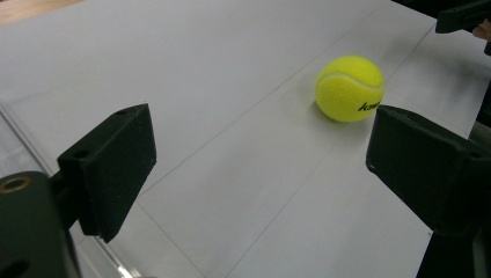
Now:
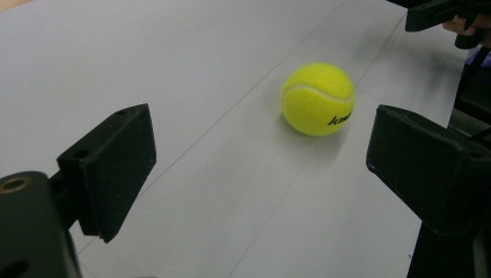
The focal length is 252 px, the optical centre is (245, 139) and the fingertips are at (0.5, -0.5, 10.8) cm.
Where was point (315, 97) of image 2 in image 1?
[348, 84]
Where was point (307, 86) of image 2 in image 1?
[341, 74]
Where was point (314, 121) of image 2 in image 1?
[345, 105]
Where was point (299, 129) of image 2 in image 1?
[330, 114]
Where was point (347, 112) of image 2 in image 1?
[377, 100]
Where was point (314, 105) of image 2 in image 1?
[347, 91]
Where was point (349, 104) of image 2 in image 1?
[378, 93]
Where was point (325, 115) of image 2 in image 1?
[357, 100]
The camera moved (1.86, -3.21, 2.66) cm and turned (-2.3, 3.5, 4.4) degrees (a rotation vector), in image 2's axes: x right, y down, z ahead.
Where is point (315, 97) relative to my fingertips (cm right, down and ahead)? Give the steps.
In image 1: (348, 84)
Lens distortion: small
With the camera's turn undone = (348, 84) rotated by (2.3, -3.5, -4.4) degrees = (327, 68)
Parallax in y = 68 − 97 = -29 px
Pixels from centre = 68 − 139 = -71 px
Depth = (focal length × move down − pixels from centre × move ahead) / parallax = (252 × (-3.21) − (-71) × 2.66) / (-29) = (-808.92 − (-188.86)) / (-29) = -620.06 / (-29) = 21.4 cm
Right of the camera = (x − centre x) × depth / focal length = (315 − 245) × 21.4 / 252 = 5.9 cm
Down from the camera = (y − centre y) × depth / focal length = (97 − 139) × 21.4 / 252 = -3.6 cm
From the fingertips = (right, down, depth) − fingertips = (5.9, -3.6, 21.4) − (0.5, -0.5, 10.8) = (5.4, -3.1, 10.6) cm
Between the fingers? no
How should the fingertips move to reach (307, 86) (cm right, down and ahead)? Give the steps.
In image 1: (341, 74)
Lens distortion: small
With the camera's turn undone = (341, 74) rotated by (2.3, -3.5, -4.4) degrees = (319, 58)
Parallax in y = 58 − 86 = -28 px
Pixels from centre = 58 − 139 = -81 px
Depth = (focal length × move down − pixels from centre × move ahead) / parallax = (252 × (-3.21) − (-81) × 2.66) / (-28) = (-808.92 − (-215.46)) / (-28) = -593.46 / (-28) = 21.2 cm
Right of the camera = (x − centre x) × depth / focal length = (307 − 245) × 21.2 / 252 = 5.2 cm
Down from the camera = (y − centre y) × depth / focal length = (86 − 139) × 21.2 / 252 = -4.5 cm
From the fingertips = (right, down, depth) − fingertips = (5.2, -4.5, 21.2) − (0.5, -0.5, 10.8) = (4.7, -4.0, 10.4) cm
Between the fingers? no
